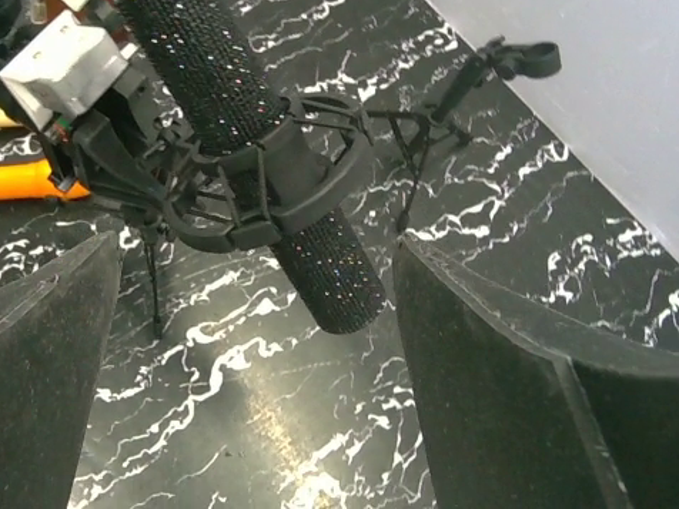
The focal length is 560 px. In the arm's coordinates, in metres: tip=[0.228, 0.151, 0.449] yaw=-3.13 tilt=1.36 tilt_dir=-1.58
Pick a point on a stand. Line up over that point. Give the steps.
Stand: pixel (537, 60)
Spot straight below the gripper: (201, 410)
Offset right in the picture: about 0.254 m
Offset up in the picture: about 0.247 m
Picture right, in the arm's axes = (cos(yaw), sin(yaw)) = (cos(-3.13), sin(-3.13)) = (-1.000, -0.012)
Picture up, in the arm's axes = (-sin(yaw), cos(yaw)) = (0.012, -1.000)
Move = offset right * picture right + offset up * picture up = 0.254 * (-1.000, -0.012) + 0.247 * (0.012, -1.000) = (-0.251, -0.250) m
Target = tip + move = (0.228, 0.151) + (-0.251, -0.250) = (-0.023, -0.099) m
Length of the move = sqrt((-0.251)^2 + (-0.250)^2) = 0.354 m
Lined up before the move (within 0.02 m)? 0.354 >= 0.02, so no
